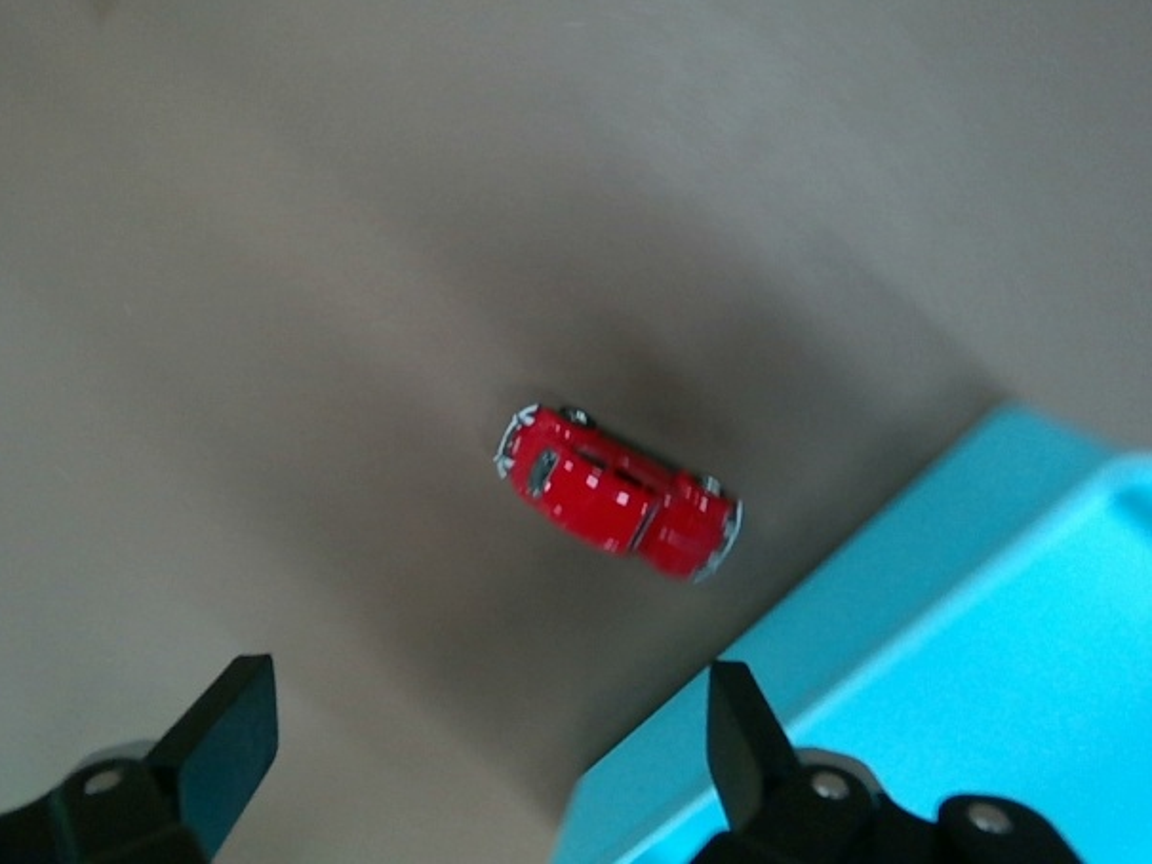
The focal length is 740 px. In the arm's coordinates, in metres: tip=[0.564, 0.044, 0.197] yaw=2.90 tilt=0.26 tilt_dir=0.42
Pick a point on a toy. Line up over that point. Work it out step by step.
Toy: pixel (617, 491)
Spot straight below the gripper: (607, 423)
Offset right in the picture ≈ 0.008 m
Offset up in the picture ≈ -0.022 m
Picture right, in the arm's axes = (cos(yaw), sin(yaw)) = (cos(2.90), sin(2.90)) = (-0.971, 0.239)
Picture up, in the arm's axes = (-sin(yaw), cos(yaw)) = (-0.239, -0.971)
Move = offset right × picture right + offset up × picture up = 0.008 × (-0.971, 0.239) + (-0.022) × (-0.239, -0.971) = (-0.003, 0.023) m
New position = tip + move = (0.564, 0.044) + (-0.003, 0.023) = (0.561, 0.067) m
Length of the move = √((-0.003)² + 0.023²) = 0.023 m
Lined up before the move (within 0.02 m)? 0.023 ≥ 0.02, so no
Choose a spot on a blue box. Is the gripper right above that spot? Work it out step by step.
Blue box: pixel (1000, 619)
Spot straight below the gripper: (607, 423)
Offset right in the picture ≈ 0.184 m
Offset up in the picture ≈ -0.087 m
Picture right, in the arm's axes = (cos(yaw), sin(yaw)) = (cos(2.90), sin(2.90)) = (-0.971, 0.239)
Picture up, in the arm's axes = (-sin(yaw), cos(yaw)) = (-0.239, -0.971)
Move = offset right × picture right + offset up × picture up = 0.184 × (-0.971, 0.239) + (-0.087) × (-0.239, -0.971) = (-0.158, 0.128) m
New position = tip + move = (0.564, 0.044) + (-0.158, 0.128) = (0.406, 0.172) m
Length of the move = √((-0.158)² + 0.128²) = 0.203 m
Lined up (within 0.02 m)? 0.203 ≥ 0.02, so no
